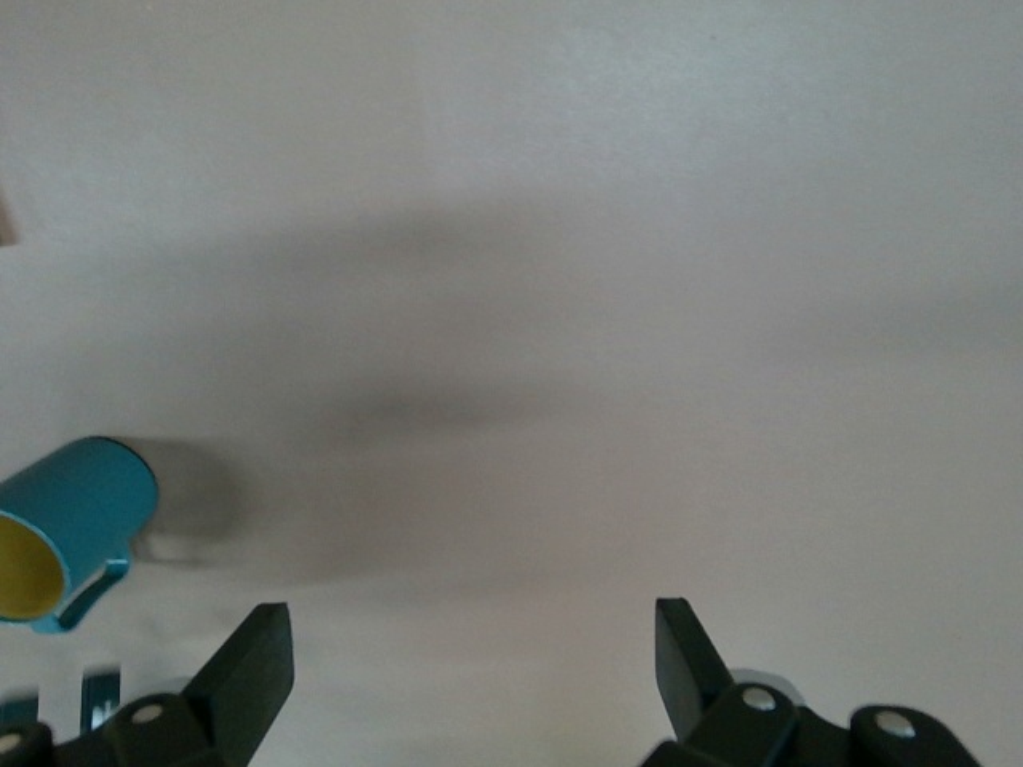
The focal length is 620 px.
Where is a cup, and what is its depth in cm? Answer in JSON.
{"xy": [75, 507], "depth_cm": 36.5}
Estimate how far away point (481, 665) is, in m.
0.48
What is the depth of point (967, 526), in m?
0.42
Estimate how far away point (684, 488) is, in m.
0.42
